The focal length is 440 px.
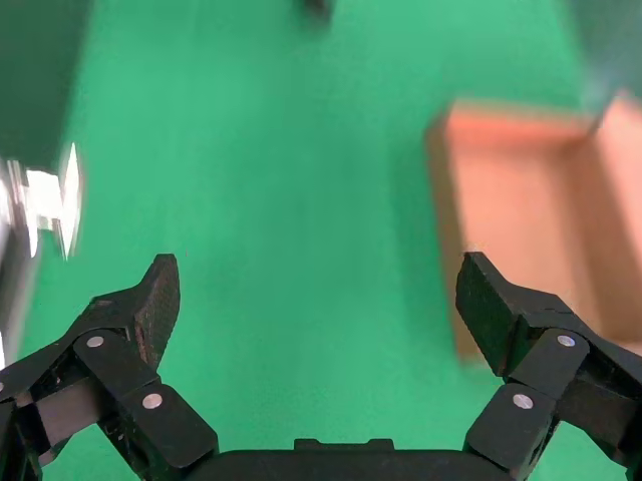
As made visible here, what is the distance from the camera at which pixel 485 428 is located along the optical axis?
75 millimetres

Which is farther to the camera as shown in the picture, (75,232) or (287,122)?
(287,122)

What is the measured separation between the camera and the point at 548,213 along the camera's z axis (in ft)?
1.50

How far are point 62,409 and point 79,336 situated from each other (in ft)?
0.05

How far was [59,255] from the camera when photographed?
330mm

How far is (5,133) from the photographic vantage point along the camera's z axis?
0.35m

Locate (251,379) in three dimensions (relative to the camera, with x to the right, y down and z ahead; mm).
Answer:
(-55, 109, 338)

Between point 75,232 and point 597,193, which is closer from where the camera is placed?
point 75,232

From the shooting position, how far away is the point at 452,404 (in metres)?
0.37

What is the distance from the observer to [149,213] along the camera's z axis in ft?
1.18

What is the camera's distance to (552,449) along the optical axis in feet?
1.25

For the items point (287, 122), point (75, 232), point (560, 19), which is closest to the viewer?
point (75, 232)

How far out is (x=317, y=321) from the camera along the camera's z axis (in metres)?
0.37

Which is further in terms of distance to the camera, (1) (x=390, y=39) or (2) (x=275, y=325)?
(1) (x=390, y=39)

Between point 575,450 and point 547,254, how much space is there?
17.7 centimetres

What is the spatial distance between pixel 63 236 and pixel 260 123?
0.20m

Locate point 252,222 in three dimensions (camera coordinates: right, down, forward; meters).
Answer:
(-0.061, -0.015, 0.378)

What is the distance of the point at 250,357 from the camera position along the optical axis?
343 mm

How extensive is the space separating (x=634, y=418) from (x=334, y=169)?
0.34 metres

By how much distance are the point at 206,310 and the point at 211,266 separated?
0.121ft

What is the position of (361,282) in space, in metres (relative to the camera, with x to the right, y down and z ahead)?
(0.035, 0.037, 0.386)

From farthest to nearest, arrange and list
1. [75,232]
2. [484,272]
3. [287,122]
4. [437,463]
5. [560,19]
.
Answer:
1. [560,19]
2. [287,122]
3. [75,232]
4. [484,272]
5. [437,463]

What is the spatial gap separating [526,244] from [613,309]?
9.6cm
